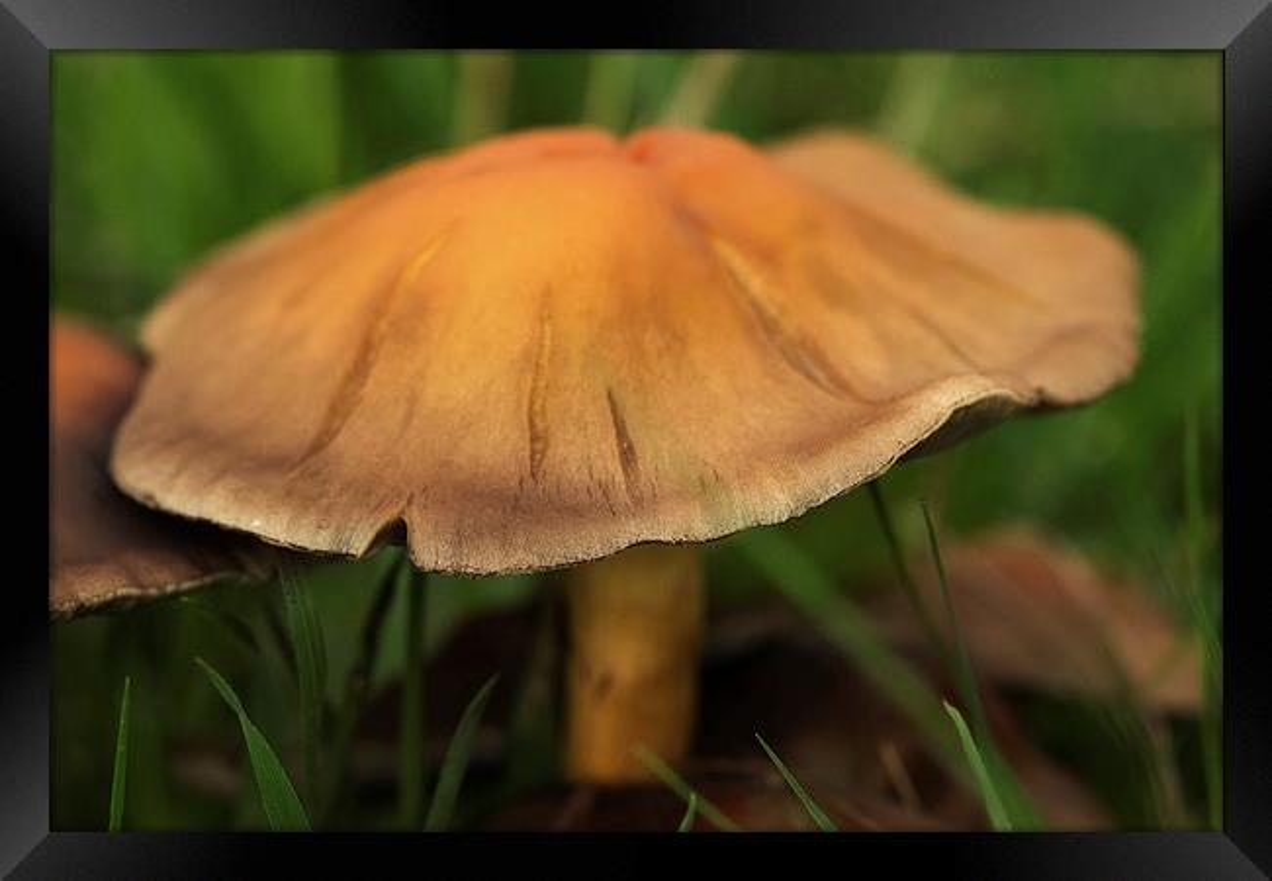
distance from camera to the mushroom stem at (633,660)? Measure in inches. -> 4.9 inches
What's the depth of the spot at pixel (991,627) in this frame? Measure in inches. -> 5.7 inches
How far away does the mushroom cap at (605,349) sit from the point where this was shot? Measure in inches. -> 4.2 inches
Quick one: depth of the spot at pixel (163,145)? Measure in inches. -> 6.9 inches
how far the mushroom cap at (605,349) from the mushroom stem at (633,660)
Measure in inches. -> 1.1 inches
